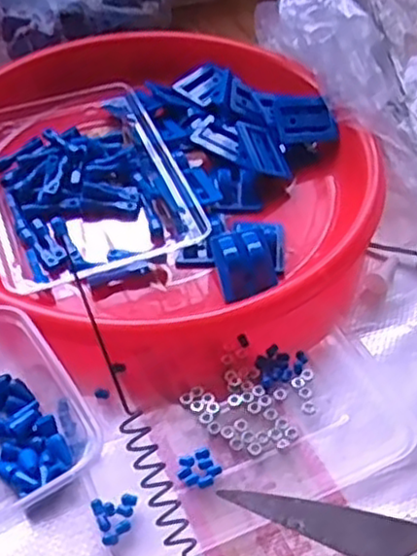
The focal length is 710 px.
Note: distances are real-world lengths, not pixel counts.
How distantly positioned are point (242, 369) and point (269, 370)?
1.5 cm

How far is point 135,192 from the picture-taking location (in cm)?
48.5

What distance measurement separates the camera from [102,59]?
0.559 m

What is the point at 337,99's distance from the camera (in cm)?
49.5

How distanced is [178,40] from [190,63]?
0.067 ft

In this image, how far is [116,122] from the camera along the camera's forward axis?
1.804 feet

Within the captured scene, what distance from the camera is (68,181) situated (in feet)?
1.596

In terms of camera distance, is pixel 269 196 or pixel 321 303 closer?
pixel 321 303

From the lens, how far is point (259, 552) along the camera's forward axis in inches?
12.93

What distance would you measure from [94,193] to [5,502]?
21.2cm

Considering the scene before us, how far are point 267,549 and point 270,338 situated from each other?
11.9 centimetres

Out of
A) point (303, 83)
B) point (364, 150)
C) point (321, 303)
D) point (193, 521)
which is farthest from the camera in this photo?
point (303, 83)

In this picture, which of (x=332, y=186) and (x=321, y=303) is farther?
(x=332, y=186)

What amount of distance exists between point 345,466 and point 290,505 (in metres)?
0.078

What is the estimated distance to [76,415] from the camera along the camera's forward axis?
0.369m

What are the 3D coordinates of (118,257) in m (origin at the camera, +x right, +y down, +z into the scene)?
(-0.056, -0.013, 0.450)

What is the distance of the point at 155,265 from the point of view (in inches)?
17.76

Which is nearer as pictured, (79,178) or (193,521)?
(193,521)

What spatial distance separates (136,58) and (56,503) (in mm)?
356

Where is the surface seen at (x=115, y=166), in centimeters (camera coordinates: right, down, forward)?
(-6.4, -7.6, 49.8)

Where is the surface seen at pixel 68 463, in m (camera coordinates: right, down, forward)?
(-0.069, 0.091, 0.353)

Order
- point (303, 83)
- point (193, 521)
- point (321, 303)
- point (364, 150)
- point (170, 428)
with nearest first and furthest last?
point (193, 521) → point (170, 428) → point (321, 303) → point (364, 150) → point (303, 83)

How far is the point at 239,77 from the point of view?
564 mm
